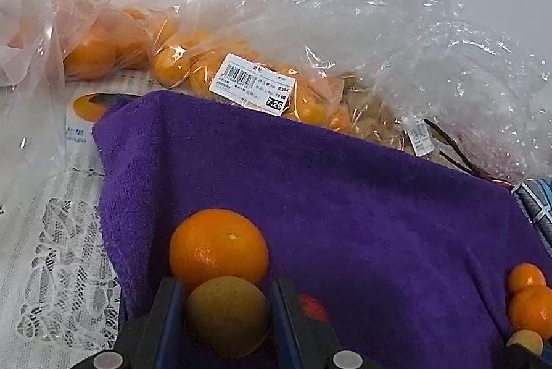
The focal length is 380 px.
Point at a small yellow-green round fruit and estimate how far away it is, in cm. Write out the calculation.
Position in the image: (227, 315)
Edge pixels: (192, 291), (266, 339)
Size in the image = sqrt((266 - 192)^2 + (339 - 291)^2) = 88 px
Real size: about 2.9 cm
Depth = focal length * real size / size in the image = 380 * 2.9 / 88 = 12.5 cm
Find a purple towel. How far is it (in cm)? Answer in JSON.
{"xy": [356, 209], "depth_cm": 23.9}
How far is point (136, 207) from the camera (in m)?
0.141
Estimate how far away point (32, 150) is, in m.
0.192
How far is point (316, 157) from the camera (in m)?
0.235
